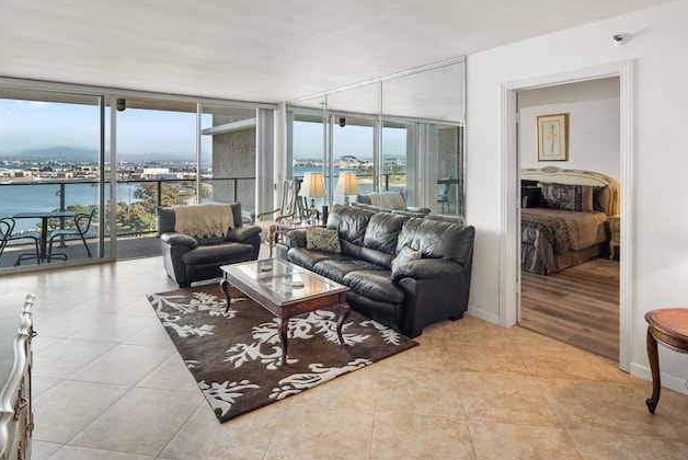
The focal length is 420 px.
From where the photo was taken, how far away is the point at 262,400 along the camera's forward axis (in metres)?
2.54

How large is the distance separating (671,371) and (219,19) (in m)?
3.96

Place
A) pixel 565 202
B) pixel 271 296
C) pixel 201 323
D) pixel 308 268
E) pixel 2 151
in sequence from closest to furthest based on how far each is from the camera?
pixel 271 296 < pixel 201 323 < pixel 308 268 < pixel 2 151 < pixel 565 202

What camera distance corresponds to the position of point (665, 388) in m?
2.74

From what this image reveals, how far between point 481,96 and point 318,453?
128 inches

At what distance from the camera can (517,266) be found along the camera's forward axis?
3887 mm

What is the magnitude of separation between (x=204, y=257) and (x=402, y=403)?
125 inches

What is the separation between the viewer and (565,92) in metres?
5.98

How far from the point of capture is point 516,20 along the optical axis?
3.03 metres

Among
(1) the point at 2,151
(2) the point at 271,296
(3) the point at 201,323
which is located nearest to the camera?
(2) the point at 271,296

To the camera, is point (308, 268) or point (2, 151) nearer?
point (308, 268)

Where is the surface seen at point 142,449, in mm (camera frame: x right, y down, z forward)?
(-999, 1091, 2106)

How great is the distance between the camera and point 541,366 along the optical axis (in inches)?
119

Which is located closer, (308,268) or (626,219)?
(626,219)

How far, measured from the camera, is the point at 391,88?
4903 millimetres

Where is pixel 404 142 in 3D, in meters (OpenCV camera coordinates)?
(0.71, -1.02, 4.95)

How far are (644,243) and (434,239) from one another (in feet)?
5.33

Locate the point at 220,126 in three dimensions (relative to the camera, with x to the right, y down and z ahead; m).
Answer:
(-2.12, -1.78, 7.28)

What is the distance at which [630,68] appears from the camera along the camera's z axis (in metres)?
2.82

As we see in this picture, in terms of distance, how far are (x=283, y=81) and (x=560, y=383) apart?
14.8 feet

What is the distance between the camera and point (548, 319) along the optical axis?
3.97 metres

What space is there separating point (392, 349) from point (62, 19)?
3526 mm

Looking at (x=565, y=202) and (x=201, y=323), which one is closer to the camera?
(x=201, y=323)
